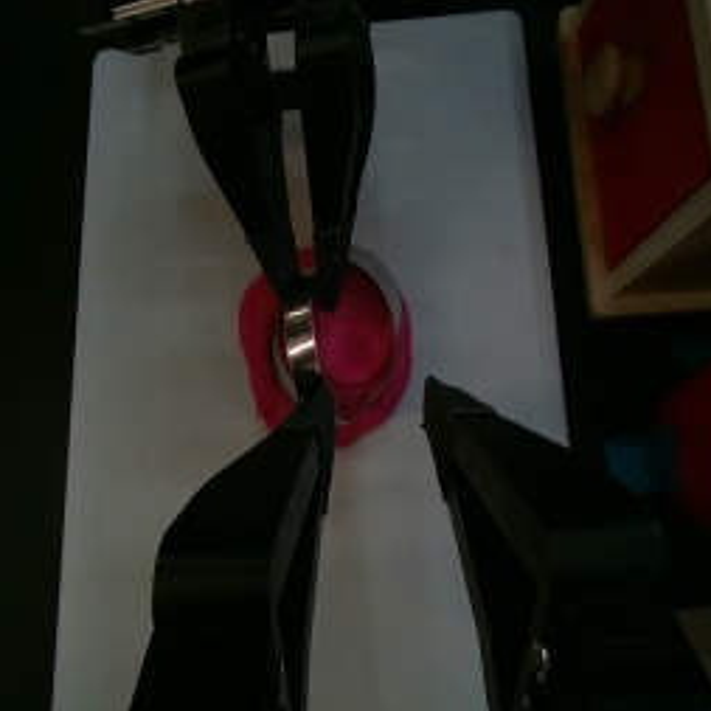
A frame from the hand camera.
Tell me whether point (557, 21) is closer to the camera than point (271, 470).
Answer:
No
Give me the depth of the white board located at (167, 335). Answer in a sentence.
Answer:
The depth is 24.3 cm.
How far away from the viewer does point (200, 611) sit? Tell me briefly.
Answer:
Roughly 7.0 cm from the viewpoint.
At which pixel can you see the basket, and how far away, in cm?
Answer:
I can't tell, because I don't see any basket.
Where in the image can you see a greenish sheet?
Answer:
I don't see any greenish sheet in this image.
